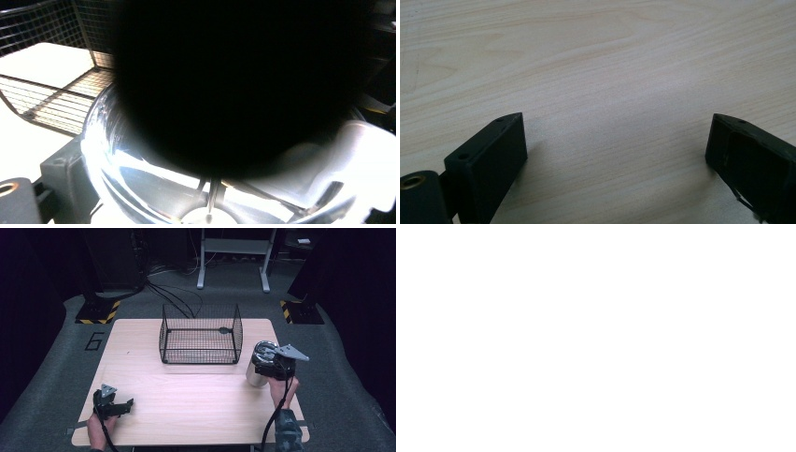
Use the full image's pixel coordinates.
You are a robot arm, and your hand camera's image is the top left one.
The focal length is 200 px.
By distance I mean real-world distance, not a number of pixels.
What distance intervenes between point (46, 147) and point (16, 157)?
1.55 inches

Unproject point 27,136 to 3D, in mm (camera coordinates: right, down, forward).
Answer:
(-286, 42, 338)

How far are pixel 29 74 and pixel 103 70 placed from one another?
17.5cm

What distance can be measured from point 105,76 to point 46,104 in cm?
13.6

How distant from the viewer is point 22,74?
1.614ft

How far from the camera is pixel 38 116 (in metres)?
0.377

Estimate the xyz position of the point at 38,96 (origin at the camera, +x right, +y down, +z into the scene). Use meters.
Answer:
(-0.336, -0.032, 0.423)

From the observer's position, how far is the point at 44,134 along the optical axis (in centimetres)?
34.2

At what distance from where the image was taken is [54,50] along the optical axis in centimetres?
59.1

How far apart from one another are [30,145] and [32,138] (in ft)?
0.053

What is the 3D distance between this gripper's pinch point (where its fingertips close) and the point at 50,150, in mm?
320

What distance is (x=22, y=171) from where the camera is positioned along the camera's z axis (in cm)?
28.8

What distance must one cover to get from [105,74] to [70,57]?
0.511ft

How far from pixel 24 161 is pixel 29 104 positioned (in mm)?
153

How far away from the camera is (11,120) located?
0.367 metres

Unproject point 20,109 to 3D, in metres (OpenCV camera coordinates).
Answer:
(-0.342, -0.004, 0.390)

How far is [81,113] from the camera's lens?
1.255 feet

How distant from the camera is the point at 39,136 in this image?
0.338 metres

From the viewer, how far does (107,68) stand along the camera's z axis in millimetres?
515
